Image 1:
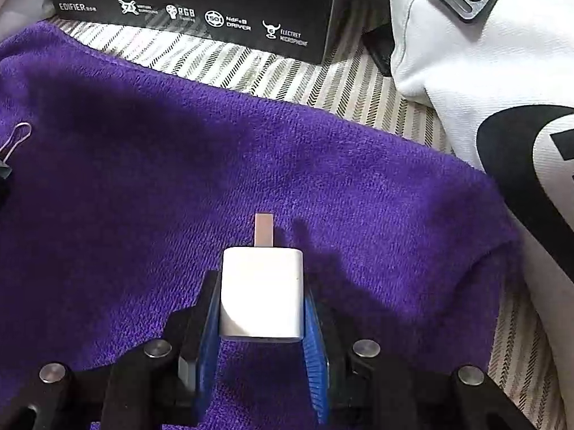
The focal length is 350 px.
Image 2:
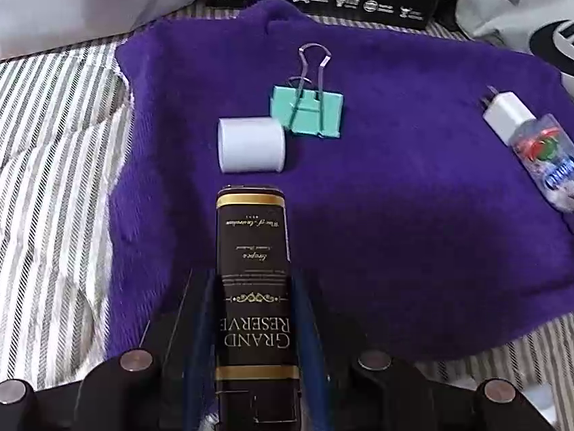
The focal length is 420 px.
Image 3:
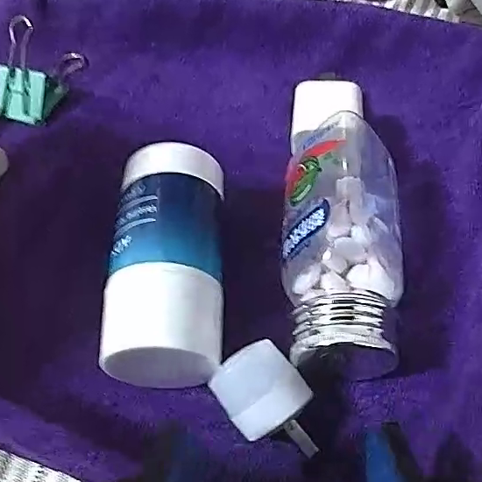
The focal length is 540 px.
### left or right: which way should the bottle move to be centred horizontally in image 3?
Left

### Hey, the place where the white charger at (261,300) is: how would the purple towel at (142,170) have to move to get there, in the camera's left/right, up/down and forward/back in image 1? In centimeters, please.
Right by 5.2 cm / down by 4.2 cm / back by 4.8 cm

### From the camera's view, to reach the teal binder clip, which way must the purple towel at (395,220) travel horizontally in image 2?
Left

